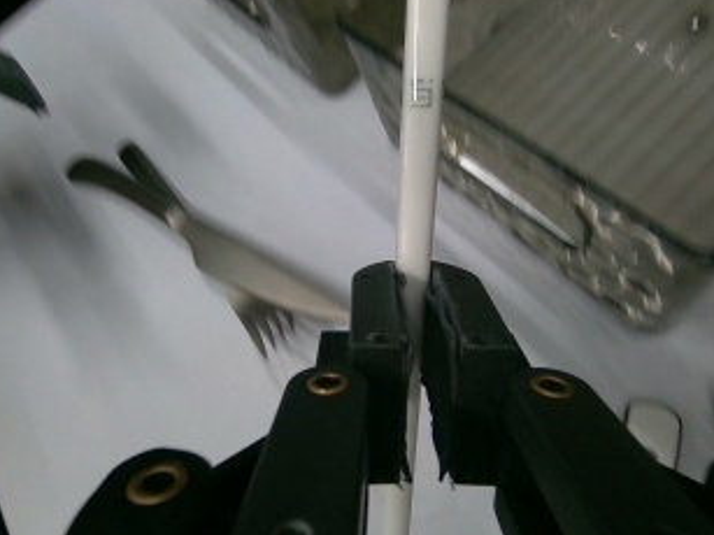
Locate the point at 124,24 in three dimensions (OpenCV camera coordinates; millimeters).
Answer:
(-167, -175, 361)

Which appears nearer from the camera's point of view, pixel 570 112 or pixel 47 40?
pixel 570 112

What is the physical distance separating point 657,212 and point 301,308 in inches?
5.83

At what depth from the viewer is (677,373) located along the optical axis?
0.576 feet

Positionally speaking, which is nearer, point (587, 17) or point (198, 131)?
point (587, 17)

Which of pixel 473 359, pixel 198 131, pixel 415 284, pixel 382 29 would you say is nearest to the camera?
pixel 473 359

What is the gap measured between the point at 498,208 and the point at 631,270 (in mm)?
61

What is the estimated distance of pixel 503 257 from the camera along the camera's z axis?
21.1 cm

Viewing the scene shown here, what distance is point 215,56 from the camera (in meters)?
0.318

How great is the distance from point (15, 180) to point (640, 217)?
0.368 metres

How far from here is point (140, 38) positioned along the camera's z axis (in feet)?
1.146

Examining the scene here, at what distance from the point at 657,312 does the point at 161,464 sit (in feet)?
0.526

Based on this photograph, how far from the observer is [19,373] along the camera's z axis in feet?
0.896

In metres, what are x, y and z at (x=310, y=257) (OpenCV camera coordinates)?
(-0.022, -0.005, 0.241)

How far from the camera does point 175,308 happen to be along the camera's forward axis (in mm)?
256

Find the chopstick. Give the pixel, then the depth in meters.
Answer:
(422, 126), 0.093 meters

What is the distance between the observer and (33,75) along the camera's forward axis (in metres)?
0.373

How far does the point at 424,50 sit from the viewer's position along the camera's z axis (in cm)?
8.9
